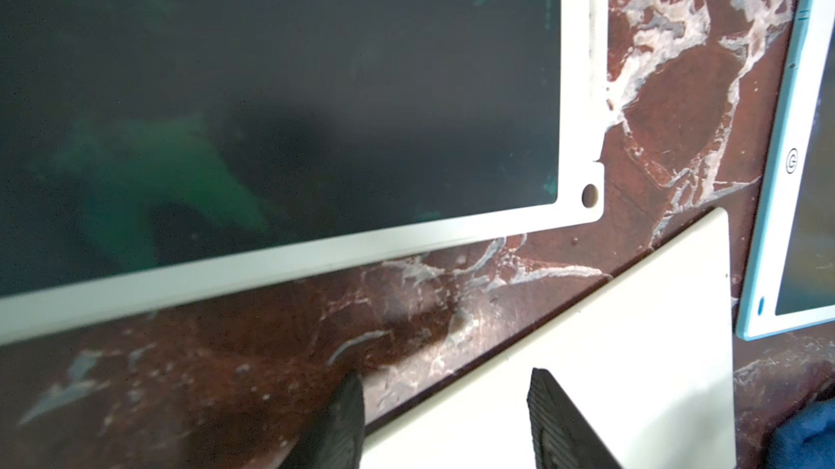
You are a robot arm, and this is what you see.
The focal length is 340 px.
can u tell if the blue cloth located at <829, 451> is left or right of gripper right
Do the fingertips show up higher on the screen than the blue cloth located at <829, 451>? yes
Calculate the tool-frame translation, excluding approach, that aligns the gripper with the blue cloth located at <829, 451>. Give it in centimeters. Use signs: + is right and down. (25.4, 15.6)
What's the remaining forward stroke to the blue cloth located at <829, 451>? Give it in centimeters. 6.4
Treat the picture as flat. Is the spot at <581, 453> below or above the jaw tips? below
